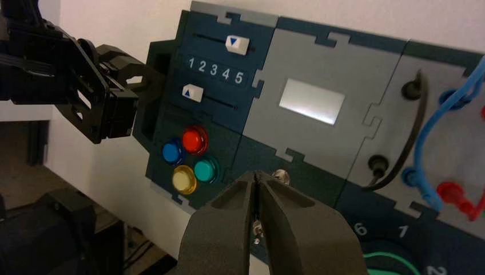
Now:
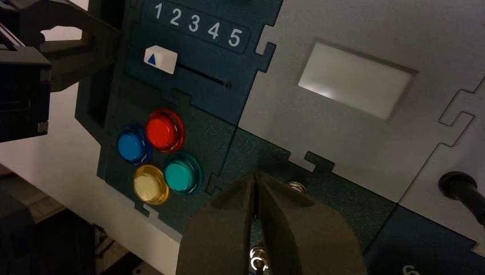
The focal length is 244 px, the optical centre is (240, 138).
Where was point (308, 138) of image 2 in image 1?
[287, 139]
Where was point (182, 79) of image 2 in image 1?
[206, 105]
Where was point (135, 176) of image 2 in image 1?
[173, 173]
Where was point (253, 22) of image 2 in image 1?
[249, 68]
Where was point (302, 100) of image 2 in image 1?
[282, 115]
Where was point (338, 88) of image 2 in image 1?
[303, 106]
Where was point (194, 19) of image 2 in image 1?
[213, 67]
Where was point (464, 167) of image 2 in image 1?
[381, 151]
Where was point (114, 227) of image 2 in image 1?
[150, 228]
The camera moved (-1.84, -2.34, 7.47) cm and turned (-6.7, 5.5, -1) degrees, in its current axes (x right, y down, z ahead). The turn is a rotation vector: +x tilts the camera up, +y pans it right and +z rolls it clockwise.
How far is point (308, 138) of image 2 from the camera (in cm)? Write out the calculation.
In image 1: (287, 139)
Lens distortion: small
Without the rotation = (287, 139) rotated by (6.7, -5.5, 1) degrees = (263, 111)
Shift in x = 263 − 308 = -45 px
Pixels from centre = 263 − 240 = 23 px
Depth = (focal length × move right − pixels from centre × move ahead) ÷ shift = (244 × (-1.84) − 23 × 7.47) ÷ (-45) = (-448.96 − 171.81) ÷ (-45) = -620.77 ÷ (-45) = 13.8 cm
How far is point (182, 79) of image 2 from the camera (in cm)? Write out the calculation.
In image 1: (206, 105)
Lens distortion: small
Without the rotation = (206, 105) rotated by (6.7, -5.5, 1) degrees = (181, 74)
Shift in y = 74 − 79 = -5 px, too small to triangulate
Depth by eye ≈ 16.4 cm
